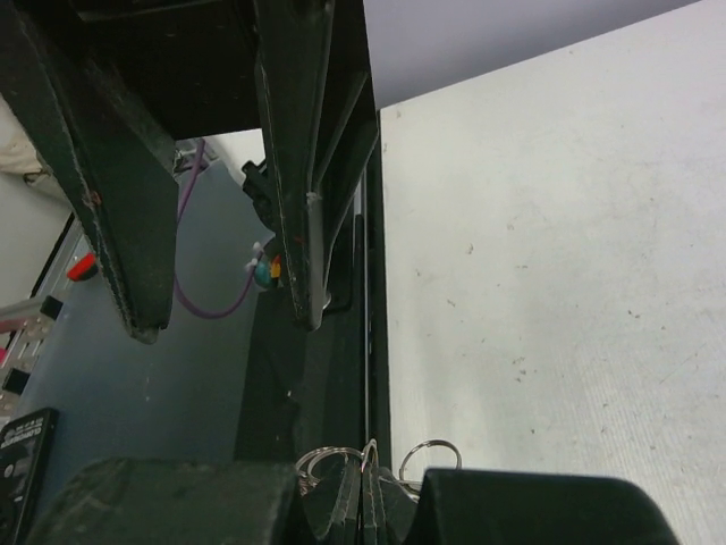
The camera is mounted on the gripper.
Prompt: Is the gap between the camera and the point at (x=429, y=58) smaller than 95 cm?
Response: Yes.

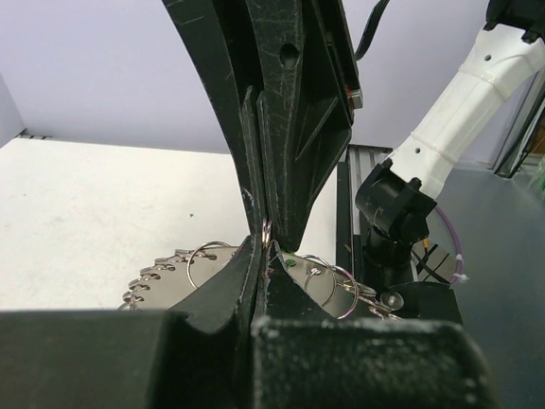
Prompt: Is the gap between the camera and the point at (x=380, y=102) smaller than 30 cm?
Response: No.

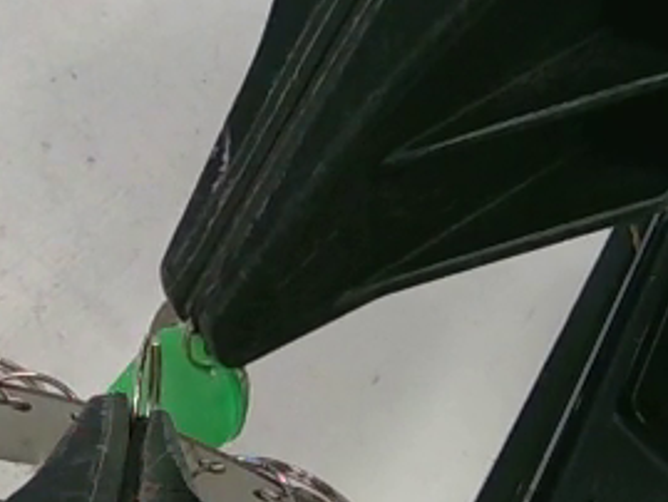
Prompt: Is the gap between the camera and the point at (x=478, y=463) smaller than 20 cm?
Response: No.

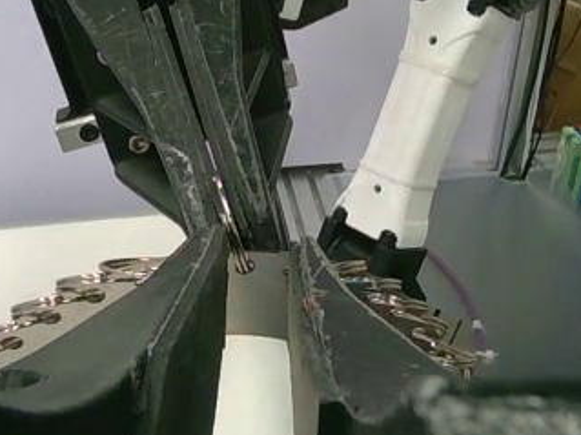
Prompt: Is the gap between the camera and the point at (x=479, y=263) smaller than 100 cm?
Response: Yes.

